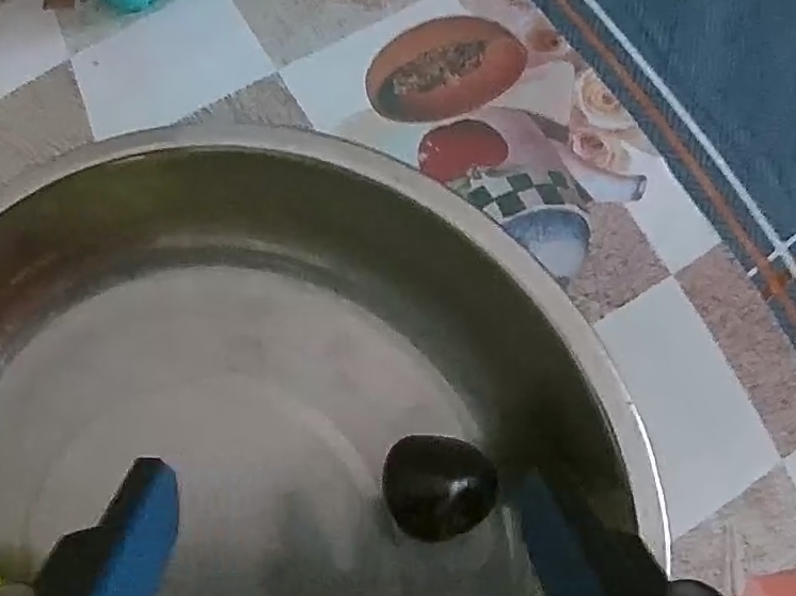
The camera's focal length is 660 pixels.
### Between the round stainless-steel basin and the small dark plum-like fruit, which is nearer the lens? Reply in plain English.
The small dark plum-like fruit is nearer the lens.

### The small dark plum-like fruit width? Roughly is fine. Reply in plain English.
My estimate is 3 cm.

